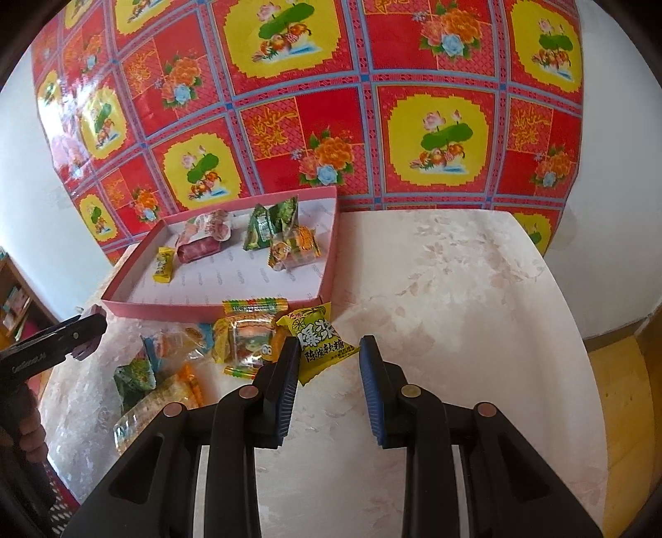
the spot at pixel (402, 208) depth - 0.302 metres
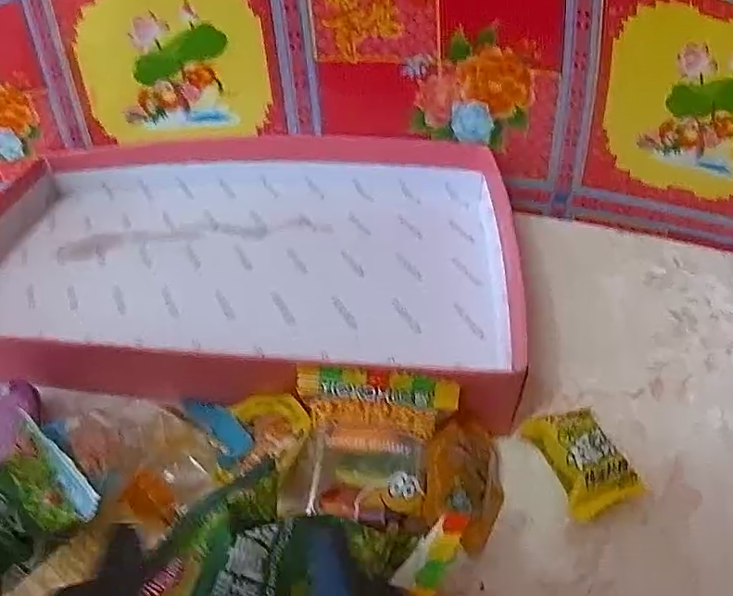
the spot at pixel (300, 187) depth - 0.330 metres
